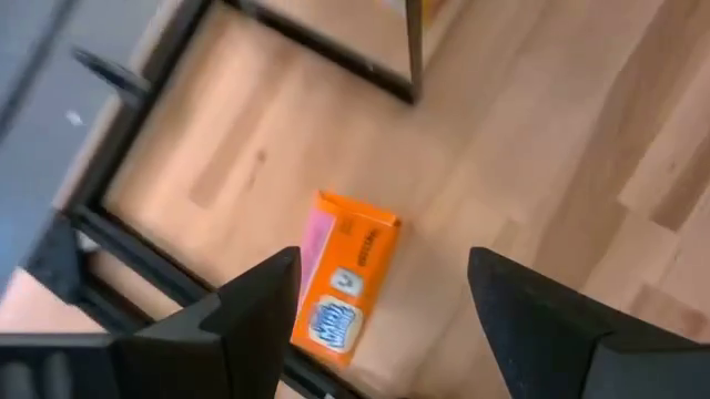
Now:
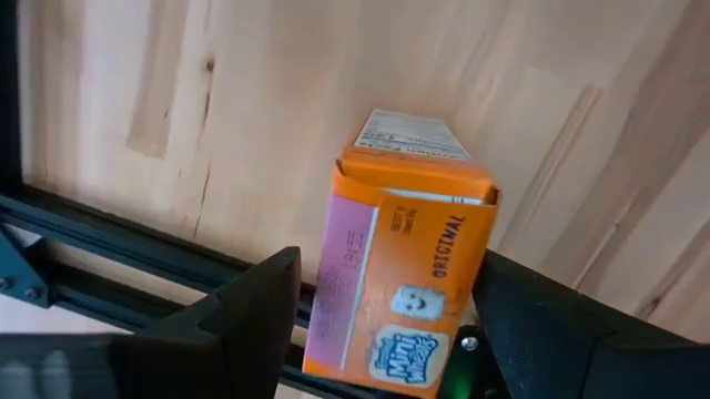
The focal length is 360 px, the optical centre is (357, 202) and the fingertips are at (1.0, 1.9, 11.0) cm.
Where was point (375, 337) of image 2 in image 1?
[317, 304]
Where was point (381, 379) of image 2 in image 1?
[314, 340]
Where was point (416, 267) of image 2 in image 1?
[349, 256]
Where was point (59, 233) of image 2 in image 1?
[112, 245]
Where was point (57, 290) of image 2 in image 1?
[85, 292]
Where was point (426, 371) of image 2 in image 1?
[345, 338]
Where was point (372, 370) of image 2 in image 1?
[310, 331]
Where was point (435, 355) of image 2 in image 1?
[352, 325]
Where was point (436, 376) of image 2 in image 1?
[351, 344]
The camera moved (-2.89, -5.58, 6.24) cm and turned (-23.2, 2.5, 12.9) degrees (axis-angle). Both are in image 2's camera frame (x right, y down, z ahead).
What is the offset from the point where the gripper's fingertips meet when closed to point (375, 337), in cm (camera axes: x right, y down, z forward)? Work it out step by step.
In image 1: (317, 304)
Lens distortion: small
Corrected for the turn = (317, 304) rotated by (23.2, -2.5, -12.9) degrees = (309, 165)
Shift in y = 165 - 337 = -172 px
Pixels from centre = 165 - 202 = -37 px
Depth = (focal length · move down - pixels from centre · move ahead) / shift = (360 · (-5.58) - (-37) · 6.24) / (-172) = (-2008.8 - (-230.88)) / (-172) = -1777.92 / (-172) = 10.3 cm
Right of the camera = (x - centre x) · depth / focal length = (375 - 357) · 10.3 / 360 = 0.5 cm
Down from the camera = (y - centre y) · depth / focal length = (337 - 202) · 10.3 / 360 = 3.9 cm
From the fingertips = (right, down, depth) - fingertips = (0.5, 3.9, 10.3) - (1.0, 1.9, 11.0) = (-0.5, 2.0, -0.7) cm
Between the fingers? maybe
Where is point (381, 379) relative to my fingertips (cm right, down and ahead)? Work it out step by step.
In image 1: (314, 340)
Lens distortion: small
Corrected for the turn = (314, 340) rotated by (23.2, -2.5, -12.9) degrees = (316, 197)
Shift in y = 197 - 379 = -182 px
Pixels from centre = 197 - 202 = -5 px
Depth = (focal length · move down - pixels from centre · move ahead) / shift = (360 · (-5.58) - (-5) · 6.24) / (-182) = (-2008.8 - (-31.2)) / (-182) = -1977.6 / (-182) = 10.9 cm
Right of the camera = (x - centre x) · depth / focal length = (381 - 357) · 10.9 / 360 = 0.7 cm
Down from the camera = (y - centre y) · depth / focal length = (379 - 202) · 10.9 / 360 = 5.4 cm
From the fingertips = (right, down, depth) - fingertips = (0.7, 5.4, 10.9) - (1.0, 1.9, 11.0) = (-0.3, 3.5, -0.1) cm
Between the fingers? no
